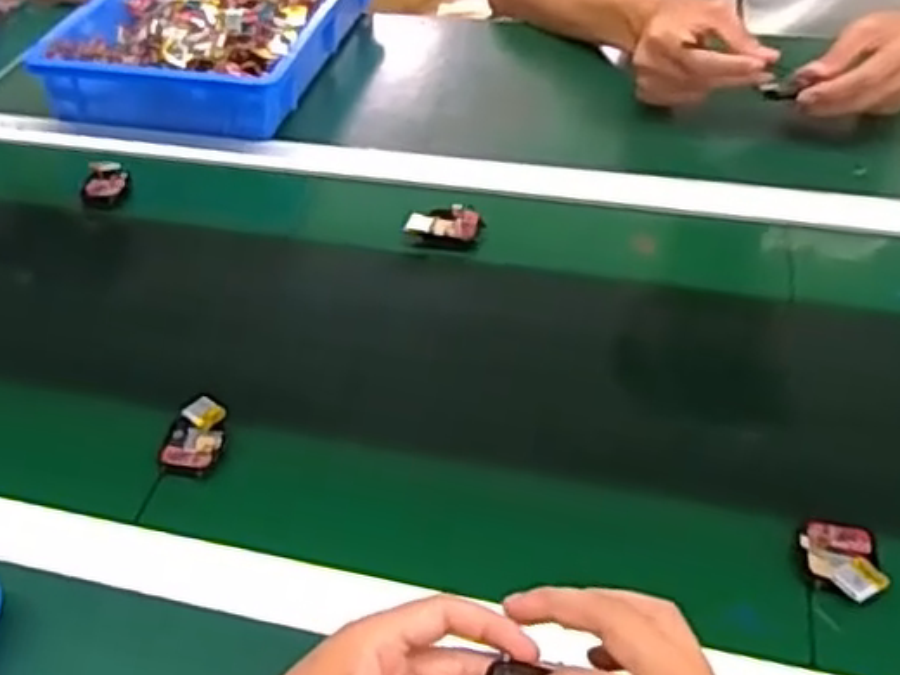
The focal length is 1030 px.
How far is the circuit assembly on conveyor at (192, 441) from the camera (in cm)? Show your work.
Opposite edges: (197, 397), (197, 477)
Real size ≈ 5.0 cm
Size in the image = 477 - 397 = 80 px
Depth = focal length * real size / size in the image = 1030 * 5.0 / 80 = 64.4 cm
